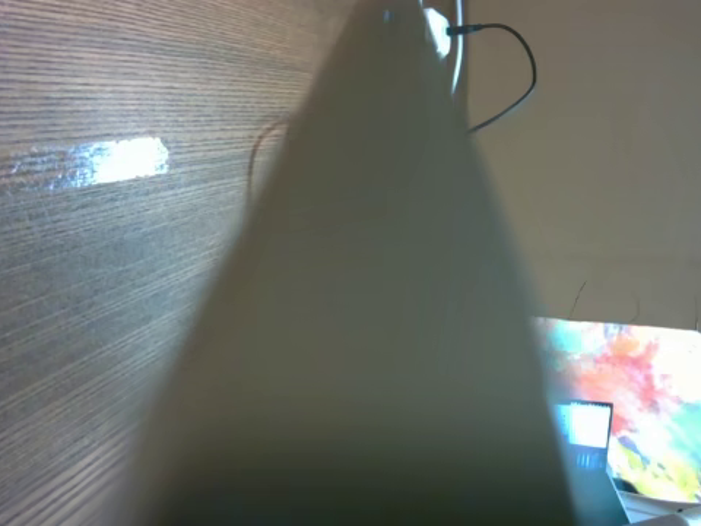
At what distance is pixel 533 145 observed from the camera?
80.6 cm

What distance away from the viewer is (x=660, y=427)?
1.971 m

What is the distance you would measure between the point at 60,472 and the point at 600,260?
2.818 ft

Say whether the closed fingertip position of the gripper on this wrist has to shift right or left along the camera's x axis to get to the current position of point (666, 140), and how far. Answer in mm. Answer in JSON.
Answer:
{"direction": "right", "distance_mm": 508}

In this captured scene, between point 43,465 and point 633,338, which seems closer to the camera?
point 43,465

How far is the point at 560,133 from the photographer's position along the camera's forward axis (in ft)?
2.573

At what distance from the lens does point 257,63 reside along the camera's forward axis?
315 millimetres

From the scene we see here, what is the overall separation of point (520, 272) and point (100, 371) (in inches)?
31.65

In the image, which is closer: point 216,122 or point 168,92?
point 168,92

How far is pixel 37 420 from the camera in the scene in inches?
7.98

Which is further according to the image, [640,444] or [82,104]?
[640,444]

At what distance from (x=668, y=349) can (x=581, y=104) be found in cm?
181.1

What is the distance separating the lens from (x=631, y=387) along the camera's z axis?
2.114 metres

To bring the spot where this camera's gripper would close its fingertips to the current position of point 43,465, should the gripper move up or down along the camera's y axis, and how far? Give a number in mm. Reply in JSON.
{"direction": "down", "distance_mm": 51}

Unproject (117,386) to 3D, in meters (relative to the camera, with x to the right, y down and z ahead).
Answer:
(-0.113, 0.060, 0.237)

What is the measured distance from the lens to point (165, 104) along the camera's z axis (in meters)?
0.250

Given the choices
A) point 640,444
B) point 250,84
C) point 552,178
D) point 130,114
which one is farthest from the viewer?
point 640,444

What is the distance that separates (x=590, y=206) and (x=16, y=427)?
2.767ft

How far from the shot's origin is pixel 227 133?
0.292 m

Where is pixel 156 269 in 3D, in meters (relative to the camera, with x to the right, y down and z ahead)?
(-0.100, 0.003, 0.253)

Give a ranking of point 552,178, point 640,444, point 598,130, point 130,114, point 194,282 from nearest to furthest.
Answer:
point 130,114 → point 194,282 → point 598,130 → point 552,178 → point 640,444

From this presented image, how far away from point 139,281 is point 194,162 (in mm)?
73

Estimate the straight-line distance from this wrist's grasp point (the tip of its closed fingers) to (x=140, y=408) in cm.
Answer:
19.7

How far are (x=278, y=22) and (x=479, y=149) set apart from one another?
23.10 inches

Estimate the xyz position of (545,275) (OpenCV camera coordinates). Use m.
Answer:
(0.373, 0.024, 0.881)

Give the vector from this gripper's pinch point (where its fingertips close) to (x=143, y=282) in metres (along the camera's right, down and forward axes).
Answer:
(-0.110, -0.024, 0.151)

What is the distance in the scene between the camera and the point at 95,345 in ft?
0.737
